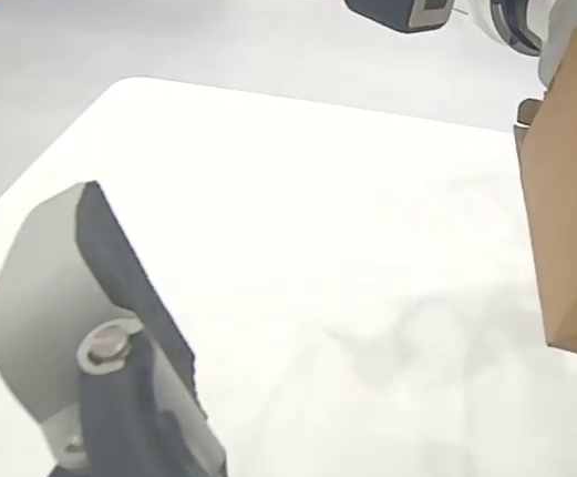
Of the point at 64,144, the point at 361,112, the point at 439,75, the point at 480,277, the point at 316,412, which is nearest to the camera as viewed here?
the point at 316,412

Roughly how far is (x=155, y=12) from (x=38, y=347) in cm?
268.9

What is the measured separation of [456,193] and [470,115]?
1.469 m

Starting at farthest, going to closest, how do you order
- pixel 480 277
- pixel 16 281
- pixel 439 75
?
1. pixel 439 75
2. pixel 480 277
3. pixel 16 281

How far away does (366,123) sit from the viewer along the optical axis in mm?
624

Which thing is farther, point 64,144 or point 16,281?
point 64,144

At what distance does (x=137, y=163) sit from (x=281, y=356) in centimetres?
26.6

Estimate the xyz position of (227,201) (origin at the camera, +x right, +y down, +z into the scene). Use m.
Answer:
(-0.054, -0.035, 0.513)

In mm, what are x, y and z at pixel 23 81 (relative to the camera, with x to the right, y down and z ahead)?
(-887, -534, 1975)

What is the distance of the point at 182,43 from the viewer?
89.12 inches

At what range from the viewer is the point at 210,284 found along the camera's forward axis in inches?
17.26

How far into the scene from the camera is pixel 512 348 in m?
0.389

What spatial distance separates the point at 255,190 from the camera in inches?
20.75

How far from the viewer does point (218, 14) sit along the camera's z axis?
2.511m

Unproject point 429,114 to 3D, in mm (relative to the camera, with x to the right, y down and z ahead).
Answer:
(499, -446, 1852)

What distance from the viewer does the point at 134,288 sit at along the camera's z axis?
101 mm

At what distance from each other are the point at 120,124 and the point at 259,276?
0.880 ft

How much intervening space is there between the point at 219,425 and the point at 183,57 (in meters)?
2.027

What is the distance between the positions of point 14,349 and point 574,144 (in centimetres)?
16.2

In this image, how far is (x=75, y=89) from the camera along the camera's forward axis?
1.941m

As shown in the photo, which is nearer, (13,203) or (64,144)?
(13,203)

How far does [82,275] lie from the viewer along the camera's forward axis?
94 mm

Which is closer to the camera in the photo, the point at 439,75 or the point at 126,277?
the point at 126,277
